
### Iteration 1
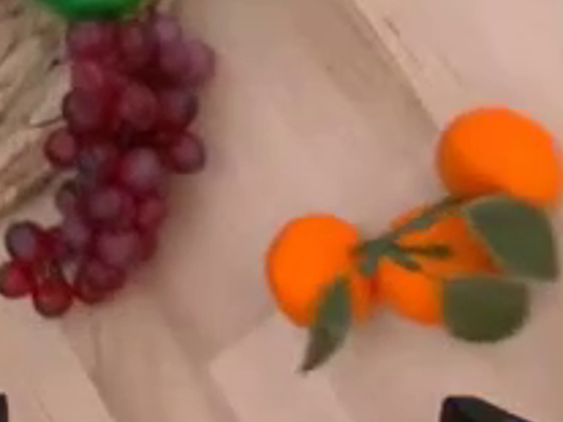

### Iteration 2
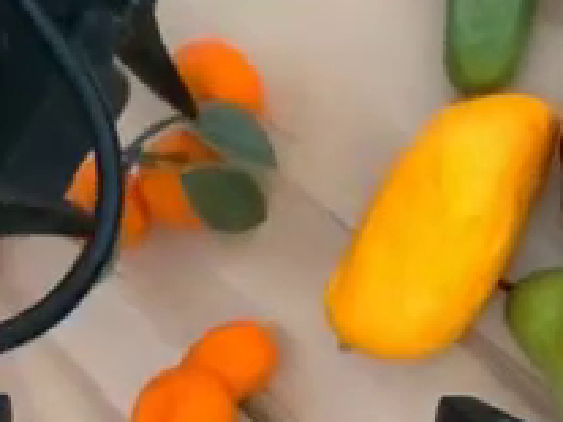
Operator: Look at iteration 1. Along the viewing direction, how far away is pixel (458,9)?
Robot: 0.360 meters
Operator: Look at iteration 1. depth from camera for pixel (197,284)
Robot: 0.381 meters

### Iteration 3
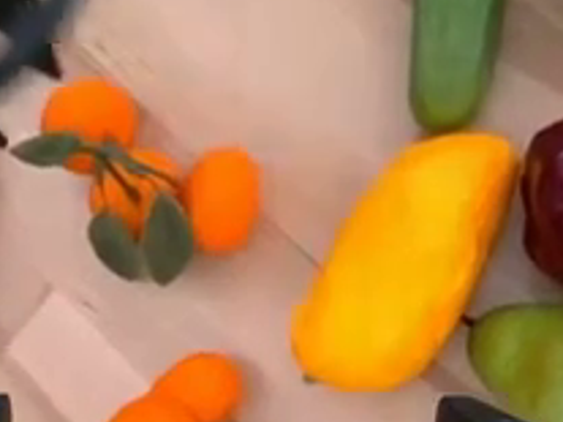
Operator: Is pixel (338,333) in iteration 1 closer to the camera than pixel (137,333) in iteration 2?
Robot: yep
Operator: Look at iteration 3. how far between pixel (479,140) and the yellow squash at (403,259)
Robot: 0.058 meters
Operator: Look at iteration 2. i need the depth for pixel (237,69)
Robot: 0.381 meters
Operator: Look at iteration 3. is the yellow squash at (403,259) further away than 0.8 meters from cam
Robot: nope
